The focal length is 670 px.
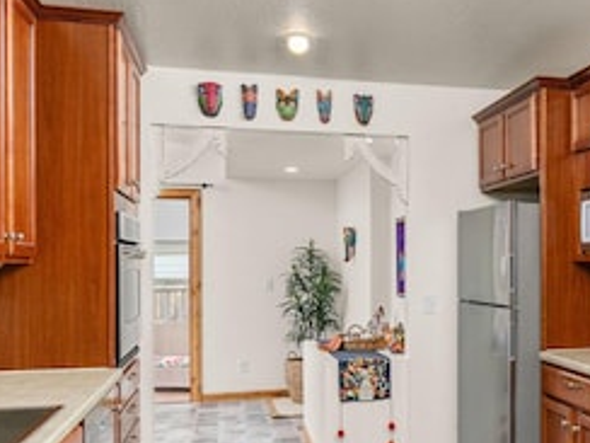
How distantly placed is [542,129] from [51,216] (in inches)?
92.4

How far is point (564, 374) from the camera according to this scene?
310 centimetres

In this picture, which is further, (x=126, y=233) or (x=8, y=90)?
(x=126, y=233)

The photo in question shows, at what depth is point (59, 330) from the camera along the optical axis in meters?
3.04

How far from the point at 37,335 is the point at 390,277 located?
2.92 metres

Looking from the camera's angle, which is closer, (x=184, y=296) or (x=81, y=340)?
(x=81, y=340)

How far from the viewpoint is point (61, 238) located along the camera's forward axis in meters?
3.04

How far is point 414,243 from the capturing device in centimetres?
434

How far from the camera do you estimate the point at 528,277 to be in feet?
11.0

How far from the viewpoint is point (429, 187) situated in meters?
4.37

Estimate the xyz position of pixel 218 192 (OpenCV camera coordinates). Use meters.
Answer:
(-0.71, -0.28, 7.22)

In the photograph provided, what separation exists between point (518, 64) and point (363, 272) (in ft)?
9.19

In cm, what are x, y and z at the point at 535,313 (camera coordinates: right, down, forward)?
(127, 48, 335)

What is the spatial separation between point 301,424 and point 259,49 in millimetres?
3252

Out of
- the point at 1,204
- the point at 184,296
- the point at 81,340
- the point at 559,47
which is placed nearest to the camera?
the point at 1,204

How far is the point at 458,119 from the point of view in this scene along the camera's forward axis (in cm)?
443

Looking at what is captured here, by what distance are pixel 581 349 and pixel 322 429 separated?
6.10 feet

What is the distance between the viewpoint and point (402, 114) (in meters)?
4.39

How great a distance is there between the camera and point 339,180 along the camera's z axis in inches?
289

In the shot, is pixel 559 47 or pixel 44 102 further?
pixel 559 47

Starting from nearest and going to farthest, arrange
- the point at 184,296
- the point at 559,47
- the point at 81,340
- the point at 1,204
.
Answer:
the point at 1,204 < the point at 81,340 < the point at 559,47 < the point at 184,296

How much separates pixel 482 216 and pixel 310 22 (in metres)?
1.39

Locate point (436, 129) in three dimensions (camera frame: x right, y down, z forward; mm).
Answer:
(952, -603, 4411)
